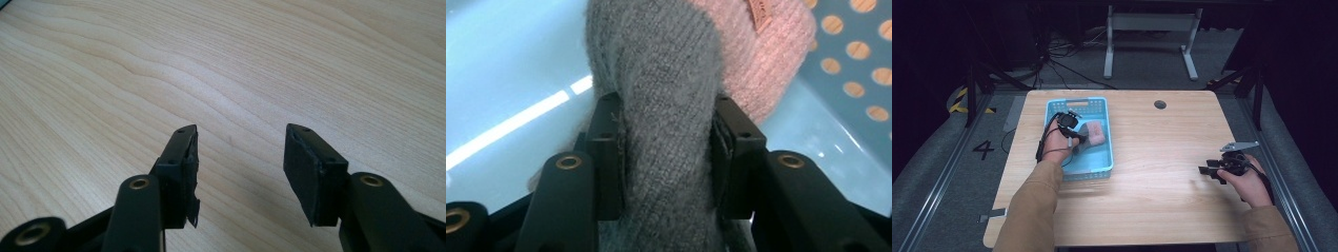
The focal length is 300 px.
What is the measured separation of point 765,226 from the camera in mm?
72

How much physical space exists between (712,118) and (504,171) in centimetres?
10.2

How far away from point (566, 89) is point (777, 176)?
0.110m

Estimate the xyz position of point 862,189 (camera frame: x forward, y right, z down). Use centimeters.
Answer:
(16.0, 9.9, 3.2)

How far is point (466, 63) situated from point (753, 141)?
140mm

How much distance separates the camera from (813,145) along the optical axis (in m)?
0.159

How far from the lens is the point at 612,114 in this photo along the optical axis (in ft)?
0.290

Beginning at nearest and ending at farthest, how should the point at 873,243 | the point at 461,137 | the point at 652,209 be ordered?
the point at 873,243 < the point at 652,209 < the point at 461,137

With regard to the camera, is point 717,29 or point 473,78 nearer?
point 717,29

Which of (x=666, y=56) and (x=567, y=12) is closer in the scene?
(x=666, y=56)

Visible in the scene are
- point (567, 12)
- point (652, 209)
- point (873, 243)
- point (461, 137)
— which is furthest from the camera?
point (567, 12)

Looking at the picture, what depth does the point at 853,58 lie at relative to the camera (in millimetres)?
134

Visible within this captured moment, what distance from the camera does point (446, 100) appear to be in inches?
5.19

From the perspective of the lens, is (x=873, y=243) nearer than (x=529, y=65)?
Yes

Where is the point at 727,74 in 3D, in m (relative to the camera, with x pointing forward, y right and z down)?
(0.100, 0.019, -0.017)

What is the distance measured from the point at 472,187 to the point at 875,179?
0.199 metres

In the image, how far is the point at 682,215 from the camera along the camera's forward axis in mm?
82

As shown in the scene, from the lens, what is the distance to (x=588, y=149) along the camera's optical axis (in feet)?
0.252

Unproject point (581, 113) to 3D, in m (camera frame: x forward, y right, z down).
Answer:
(0.143, -0.043, -0.006)

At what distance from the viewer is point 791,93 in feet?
0.531

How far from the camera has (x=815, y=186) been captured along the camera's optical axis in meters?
0.069

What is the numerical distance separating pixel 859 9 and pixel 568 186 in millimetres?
125
